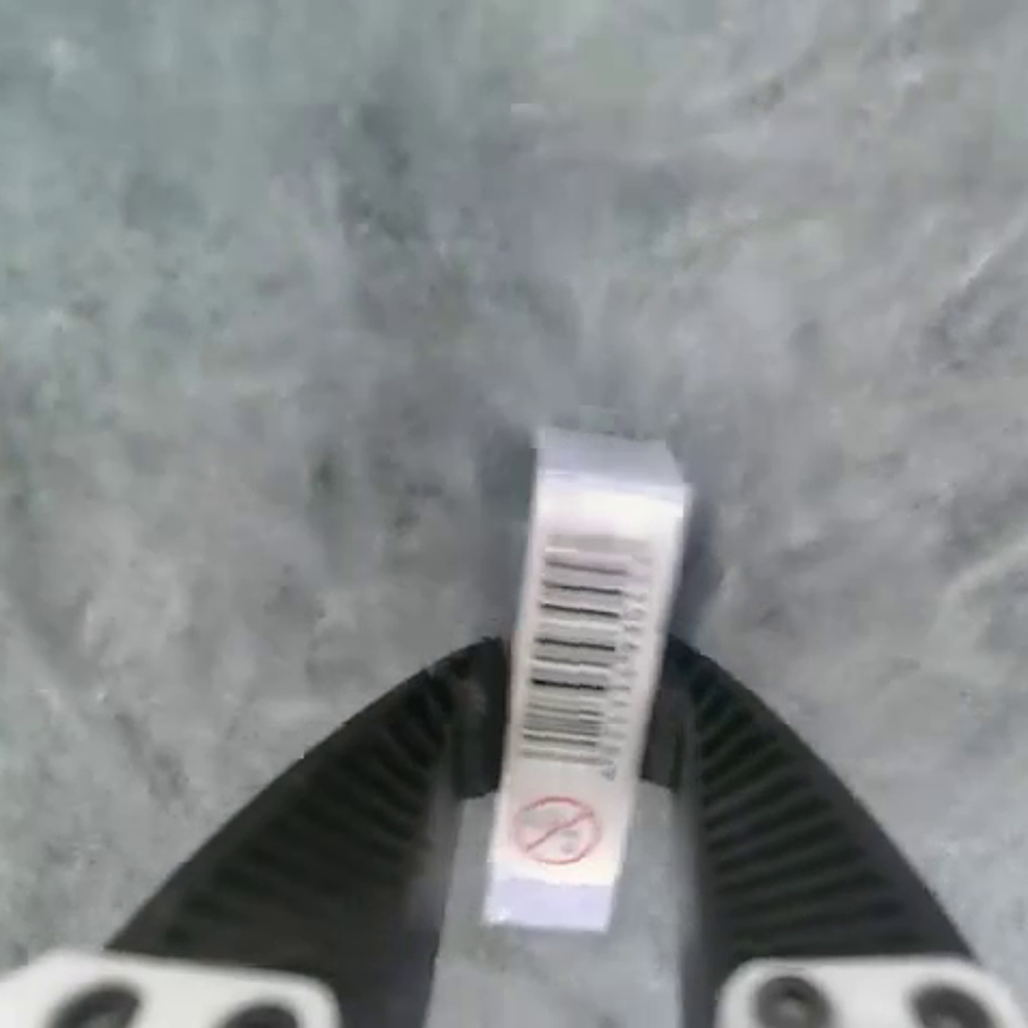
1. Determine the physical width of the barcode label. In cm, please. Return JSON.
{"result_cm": 1.1}
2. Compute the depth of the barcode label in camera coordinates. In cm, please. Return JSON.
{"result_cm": 10.4}
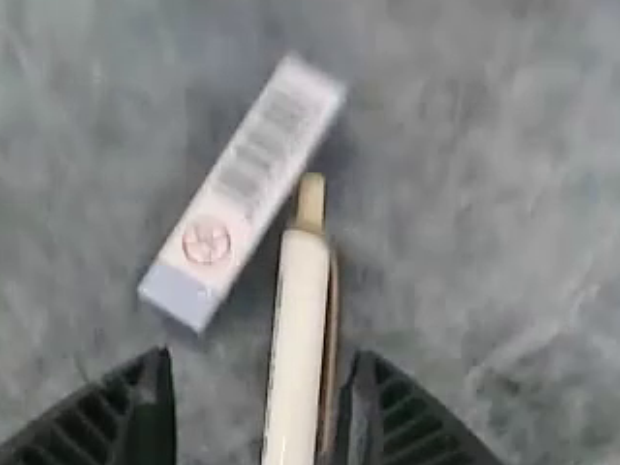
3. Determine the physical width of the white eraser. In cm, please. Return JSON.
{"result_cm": 1.7}
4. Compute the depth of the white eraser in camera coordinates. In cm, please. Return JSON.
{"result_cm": 18.0}
